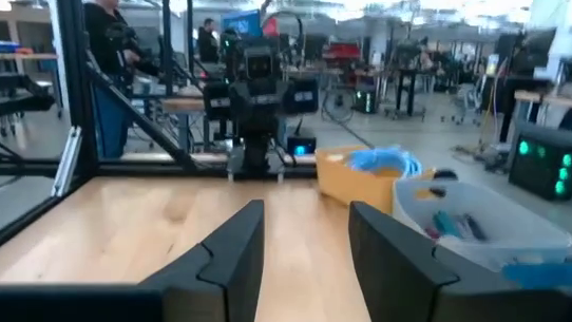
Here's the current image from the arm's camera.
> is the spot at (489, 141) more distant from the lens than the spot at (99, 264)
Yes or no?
Yes
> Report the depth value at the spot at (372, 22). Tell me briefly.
Roughly 5.09 meters.
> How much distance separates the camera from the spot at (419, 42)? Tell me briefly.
Roughly 5.22 meters from the viewpoint.
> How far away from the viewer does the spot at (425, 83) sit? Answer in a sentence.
It's roughly 5.47 meters from the lens.
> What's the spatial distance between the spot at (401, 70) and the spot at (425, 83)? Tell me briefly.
Around 0.49 meters, point to point.
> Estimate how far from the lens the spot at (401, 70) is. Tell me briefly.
About 5.33 meters.
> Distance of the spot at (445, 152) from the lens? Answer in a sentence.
The spot at (445, 152) sits about 4.20 meters away.
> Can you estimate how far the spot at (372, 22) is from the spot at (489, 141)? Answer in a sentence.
They're about 2.34 meters apart.
